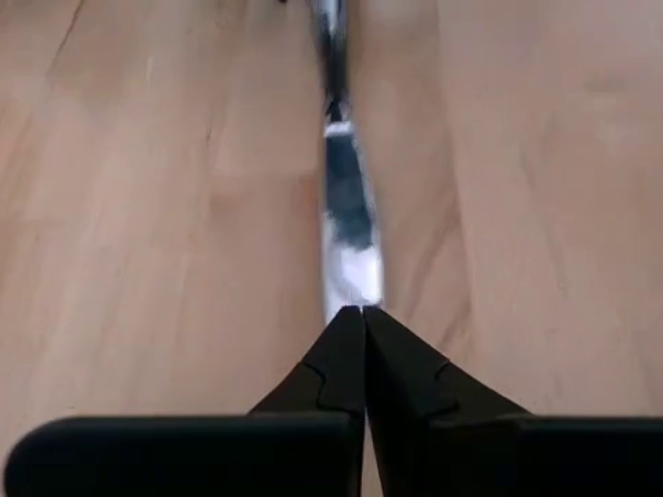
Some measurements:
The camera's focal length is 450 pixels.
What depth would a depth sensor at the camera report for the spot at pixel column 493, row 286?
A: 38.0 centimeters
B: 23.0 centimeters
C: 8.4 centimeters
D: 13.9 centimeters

D: 13.9 centimeters

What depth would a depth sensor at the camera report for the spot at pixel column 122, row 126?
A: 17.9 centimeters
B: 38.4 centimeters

A: 17.9 centimeters

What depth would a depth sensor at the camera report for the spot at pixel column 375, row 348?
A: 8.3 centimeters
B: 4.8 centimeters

A: 8.3 centimeters

